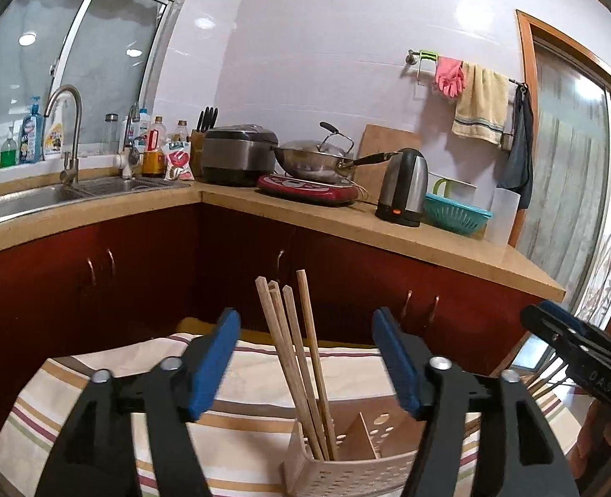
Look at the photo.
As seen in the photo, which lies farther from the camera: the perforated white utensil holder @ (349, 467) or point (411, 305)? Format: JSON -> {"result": "point (411, 305)"}
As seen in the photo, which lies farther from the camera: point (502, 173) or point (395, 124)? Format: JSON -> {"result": "point (395, 124)"}
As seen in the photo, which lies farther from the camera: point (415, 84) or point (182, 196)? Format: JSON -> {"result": "point (415, 84)"}
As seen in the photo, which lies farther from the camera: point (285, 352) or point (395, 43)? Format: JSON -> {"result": "point (395, 43)"}
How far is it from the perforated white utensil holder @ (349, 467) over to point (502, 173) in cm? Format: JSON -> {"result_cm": 113.3}
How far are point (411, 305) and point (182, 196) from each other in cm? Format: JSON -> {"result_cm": 71.8}
